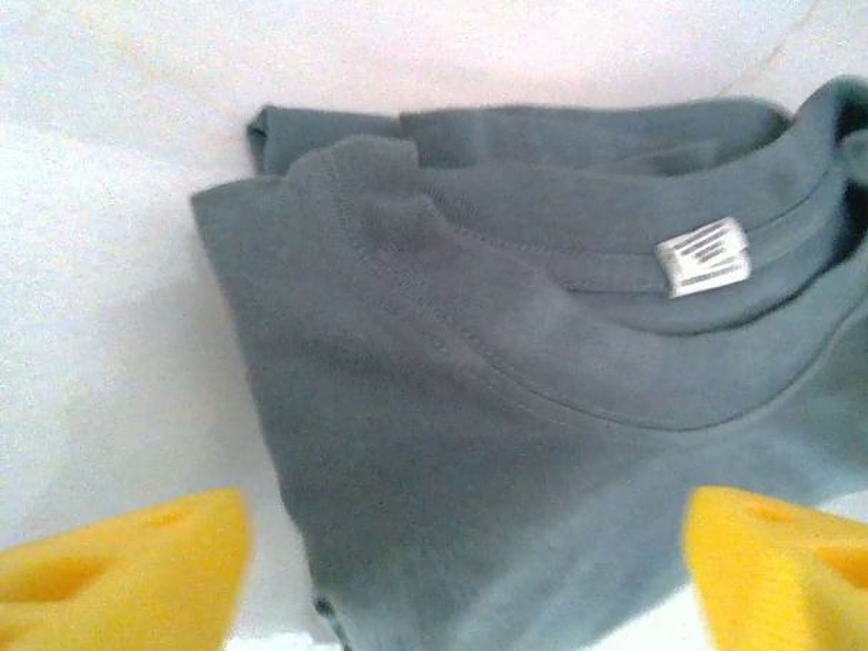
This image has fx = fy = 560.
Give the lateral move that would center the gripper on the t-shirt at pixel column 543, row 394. 2.0 centimeters to the right
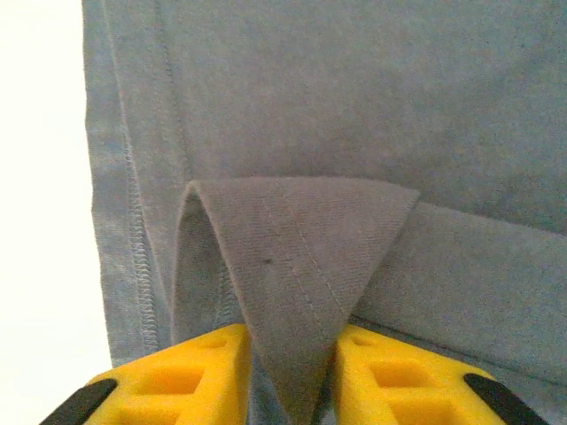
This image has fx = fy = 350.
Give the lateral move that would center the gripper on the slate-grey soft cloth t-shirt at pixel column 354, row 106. 2.3 centimeters to the right
